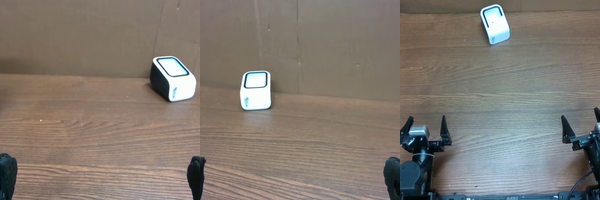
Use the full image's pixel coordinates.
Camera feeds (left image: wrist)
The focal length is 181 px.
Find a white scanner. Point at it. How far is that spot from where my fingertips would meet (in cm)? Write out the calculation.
Where the fingertips would meet: at (98, 164), depth ≈ 9.5 cm
White scanner: at (173, 78), depth ≈ 46.8 cm
Forward = object depth − fingertip depth = 46.8 − 9.5 = 37.3 cm
Right of the fingertips ≈ 19.1 cm
Down from the fingertips ≈ -9.0 cm
Straight-line distance = √(forward² + right² + down²) = √(37.3² + 19.1² + (-9.0)²) = 42.9 cm
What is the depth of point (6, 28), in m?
0.575
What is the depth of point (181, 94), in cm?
48.3
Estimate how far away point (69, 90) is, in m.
0.528
